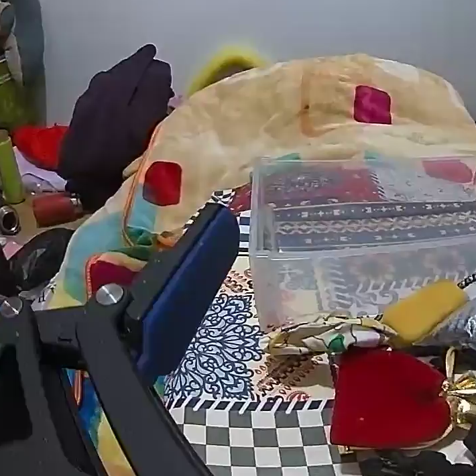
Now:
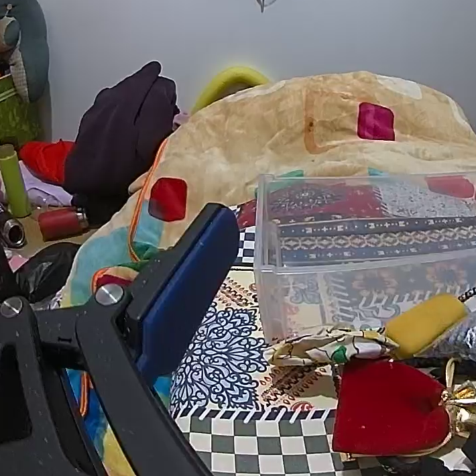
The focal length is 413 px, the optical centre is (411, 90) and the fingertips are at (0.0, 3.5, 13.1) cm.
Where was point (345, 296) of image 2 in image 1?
[342, 282]
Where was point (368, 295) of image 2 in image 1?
[365, 281]
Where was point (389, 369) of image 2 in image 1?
[388, 358]
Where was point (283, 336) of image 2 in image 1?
[278, 324]
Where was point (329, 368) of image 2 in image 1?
[325, 356]
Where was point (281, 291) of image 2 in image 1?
[276, 278]
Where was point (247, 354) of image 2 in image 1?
[242, 343]
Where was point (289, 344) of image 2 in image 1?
[285, 333]
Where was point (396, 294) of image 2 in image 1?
[394, 280]
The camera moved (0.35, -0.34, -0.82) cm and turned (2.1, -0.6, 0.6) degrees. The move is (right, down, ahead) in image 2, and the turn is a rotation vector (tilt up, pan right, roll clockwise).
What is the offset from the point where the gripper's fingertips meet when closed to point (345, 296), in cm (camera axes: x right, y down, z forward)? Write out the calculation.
Match in image 1: (342, 282)
Lens distortion: too large to triangulate
Depth by eye ≈ 28.1 cm
Right of the camera ≈ -5.0 cm
Down from the camera ≈ 15.6 cm
From the fingertips = (right, down, depth) − fingertips = (-5.0, 15.6, 28.1) − (0.0, 3.5, 13.1) = (-5.0, 12.1, 15.0) cm
If I closed now, would that point be between the fingertips? no
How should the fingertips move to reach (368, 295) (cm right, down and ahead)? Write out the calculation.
Match in image 1: (365, 281)
Lens distortion: too large to triangulate
Depth by eye ≈ 28.7 cm
Right of the camera ≈ -3.3 cm
Down from the camera ≈ 15.7 cm
From the fingertips = (right, down, depth) − fingertips = (-3.3, 15.7, 28.7) − (0.0, 3.5, 13.1) = (-3.3, 12.2, 15.6) cm
If I closed now, would that point be between the fingertips? no
